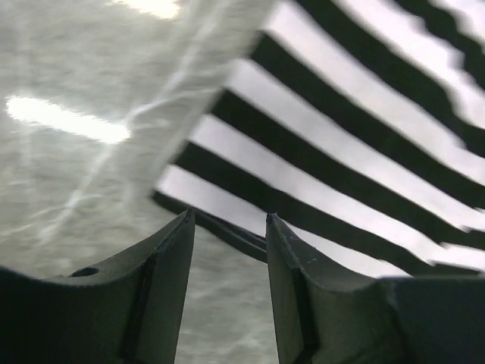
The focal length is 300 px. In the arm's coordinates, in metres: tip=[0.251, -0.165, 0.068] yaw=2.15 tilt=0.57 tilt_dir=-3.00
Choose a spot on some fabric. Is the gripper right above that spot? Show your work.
Fabric: at (344, 130)
Going straight down, the gripper lands at: (211, 181)
Error right in the picture: about 0.093 m
Error up in the picture: about 0.031 m
Picture right, in the arm's axes = (cos(yaw), sin(yaw)) = (cos(2.15), sin(2.15)) = (-0.547, 0.837)
Picture up, in the arm's axes = (-sin(yaw), cos(yaw)) = (-0.837, -0.547)
Move = error right * picture right + error up * picture up = 0.093 * (-0.547, 0.837) + 0.031 * (-0.837, -0.547) = (-0.077, 0.061) m
Goal = tip + move = (0.251, -0.165) + (-0.077, 0.061) = (0.174, -0.104) m
Length of the move = sqrt((-0.077)^2 + 0.061^2) = 0.098 m
Lined up (within 0.02 m)? 0.098 >= 0.02, so no
